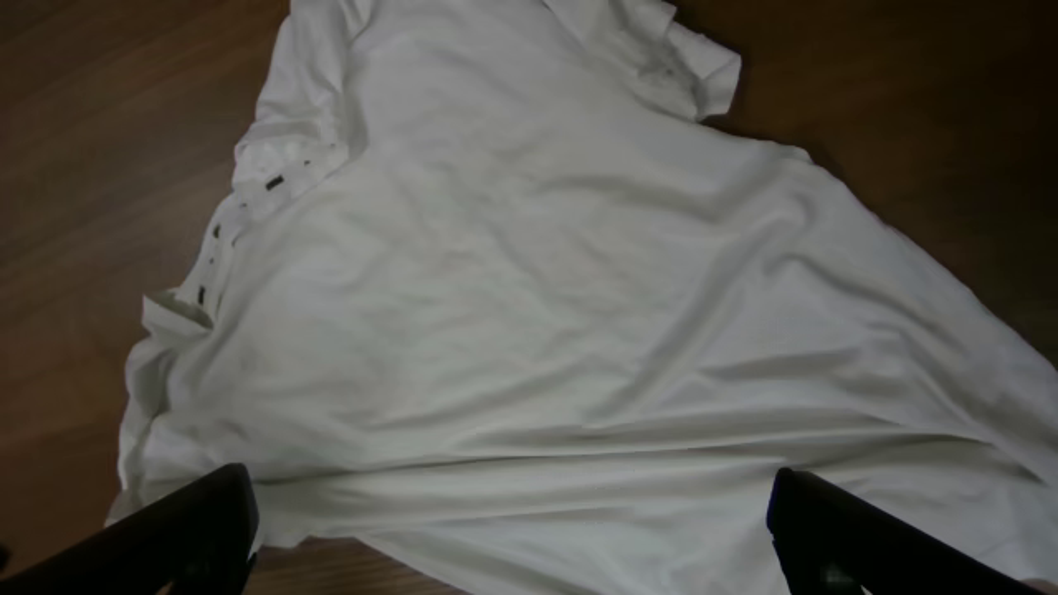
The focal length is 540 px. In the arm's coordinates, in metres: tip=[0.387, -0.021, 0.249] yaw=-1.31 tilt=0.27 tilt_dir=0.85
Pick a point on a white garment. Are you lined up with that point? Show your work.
White garment: pixel (552, 311)
Where the gripper would land: (587, 268)
Offset right in the picture ~ -0.022 m
Offset up in the picture ~ -0.029 m
Picture right, in the arm's axes = (cos(yaw), sin(yaw)) = (cos(-1.31), sin(-1.31)) = (0.258, -0.966)
Picture up, in the arm's axes = (-sin(yaw), cos(yaw)) = (0.966, 0.258)
Move = offset right * picture right + offset up * picture up = -0.022 * (0.258, -0.966) + (-0.029) * (0.966, 0.258) = (-0.034, 0.014) m
Target = tip + move = (0.387, -0.021) + (-0.034, 0.014) = (0.353, -0.007) m
Length of the move = sqrt((-0.034)**2 + 0.014**2) = 0.037 m
Lined up (within 0.02 m)? 0.037 >= 0.02, so no
